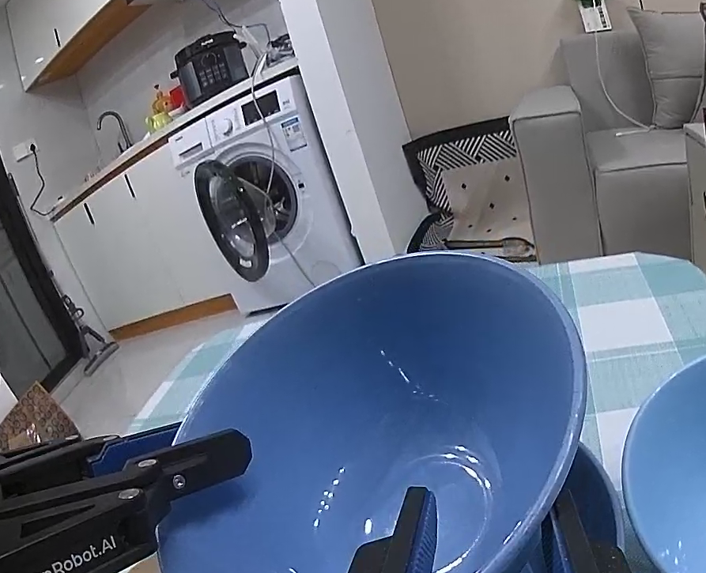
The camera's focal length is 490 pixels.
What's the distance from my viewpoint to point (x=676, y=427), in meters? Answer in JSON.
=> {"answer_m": 0.181}
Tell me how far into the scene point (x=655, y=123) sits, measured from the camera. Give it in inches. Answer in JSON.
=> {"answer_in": 54.8}
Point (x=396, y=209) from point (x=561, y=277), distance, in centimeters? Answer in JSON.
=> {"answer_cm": 137.0}
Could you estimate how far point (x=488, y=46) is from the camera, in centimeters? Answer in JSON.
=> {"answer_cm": 175.6}
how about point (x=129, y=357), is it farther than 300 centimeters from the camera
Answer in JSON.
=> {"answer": false}
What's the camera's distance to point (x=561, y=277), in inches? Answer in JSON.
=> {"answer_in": 19.2}
